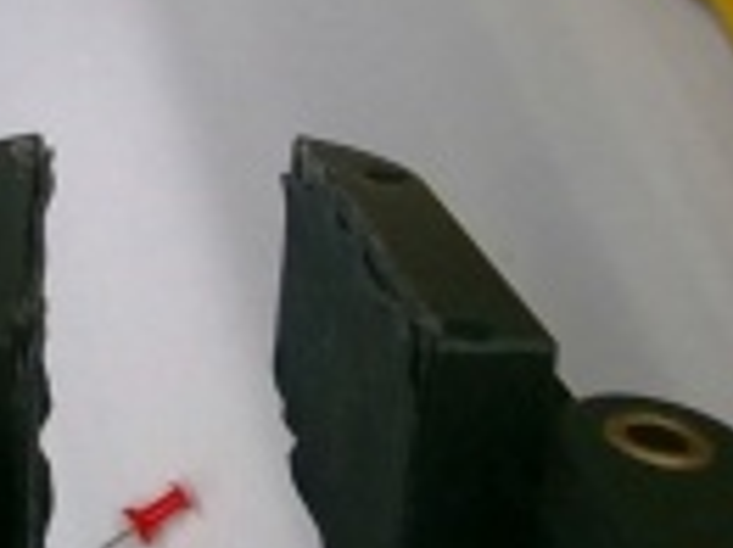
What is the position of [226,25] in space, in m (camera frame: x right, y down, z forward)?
(-0.033, -0.060, 0.294)

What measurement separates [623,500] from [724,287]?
0.222 meters

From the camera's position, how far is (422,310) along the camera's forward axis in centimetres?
8.0

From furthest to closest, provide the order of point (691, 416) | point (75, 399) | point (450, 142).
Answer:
point (450, 142) → point (75, 399) → point (691, 416)

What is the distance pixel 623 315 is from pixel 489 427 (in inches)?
8.14

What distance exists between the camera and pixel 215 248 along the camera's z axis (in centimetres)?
27.6

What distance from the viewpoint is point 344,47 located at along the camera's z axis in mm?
295

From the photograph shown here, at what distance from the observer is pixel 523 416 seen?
0.079 meters

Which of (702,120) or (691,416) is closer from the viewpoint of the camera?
(691,416)

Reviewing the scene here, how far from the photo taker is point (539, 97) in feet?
0.969

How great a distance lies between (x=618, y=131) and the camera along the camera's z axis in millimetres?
294

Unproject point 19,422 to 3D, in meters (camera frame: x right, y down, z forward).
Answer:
(-0.021, 0.009, 0.073)

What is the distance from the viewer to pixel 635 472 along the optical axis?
73 millimetres

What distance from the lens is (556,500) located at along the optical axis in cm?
7.6

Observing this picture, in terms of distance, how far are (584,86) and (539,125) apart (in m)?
0.014

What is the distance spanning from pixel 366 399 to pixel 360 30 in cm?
22.1

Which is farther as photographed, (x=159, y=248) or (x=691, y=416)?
(x=159, y=248)

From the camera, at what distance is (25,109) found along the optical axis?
28.2cm

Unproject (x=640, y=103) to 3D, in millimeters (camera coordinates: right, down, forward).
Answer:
(59, -39, 297)

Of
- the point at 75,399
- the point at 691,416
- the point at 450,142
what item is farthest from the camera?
the point at 450,142

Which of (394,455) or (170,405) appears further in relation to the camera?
(170,405)

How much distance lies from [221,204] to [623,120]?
0.302 feet

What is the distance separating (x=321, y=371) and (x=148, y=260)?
183 millimetres
